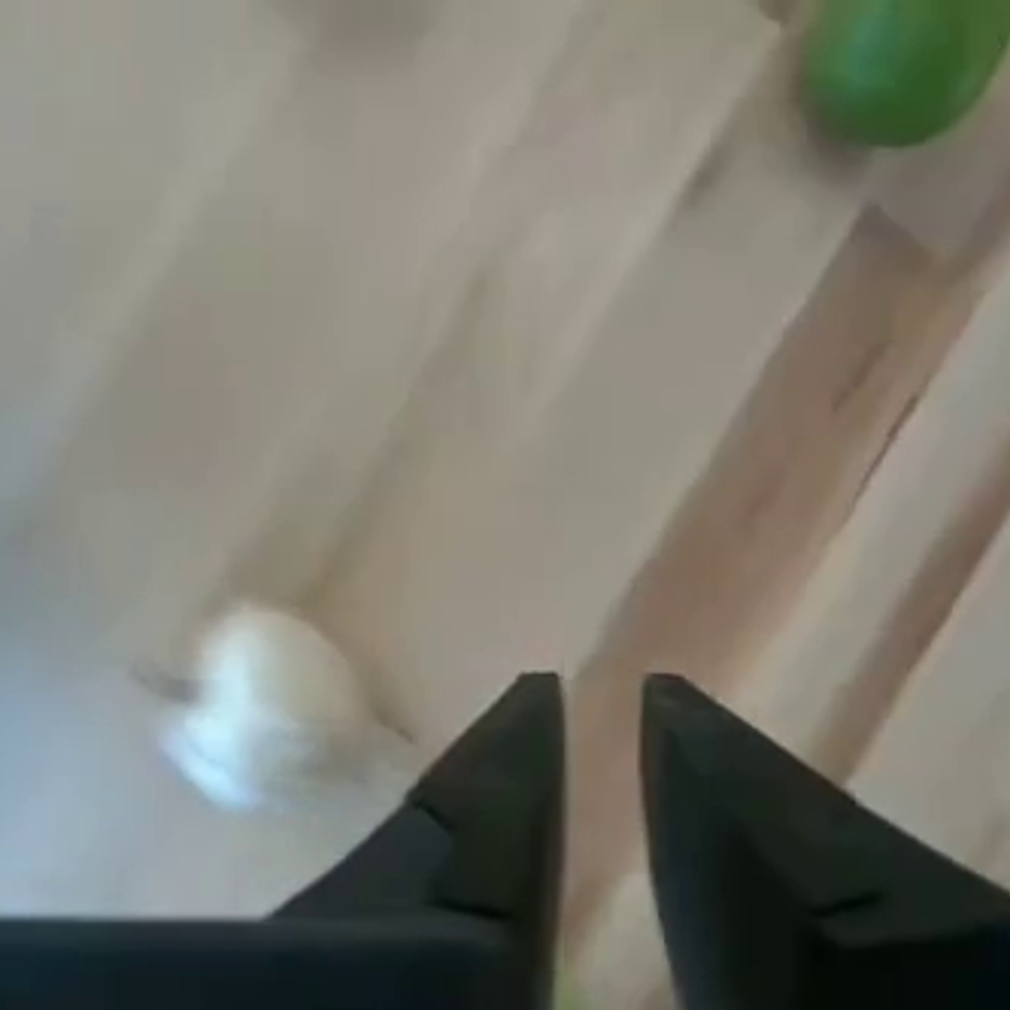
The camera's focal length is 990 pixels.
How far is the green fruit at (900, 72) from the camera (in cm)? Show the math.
True size ≈ 4.2 cm
Edge pixels: (805, 72), (993, 72)
Apparent size = 993 - 805 = 188 px
Distance = focal length × true size / apparent size = 990 × 4.2 / 188 = 22.1 cm
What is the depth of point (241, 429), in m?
0.225
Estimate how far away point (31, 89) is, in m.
0.206
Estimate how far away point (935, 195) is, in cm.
26.2
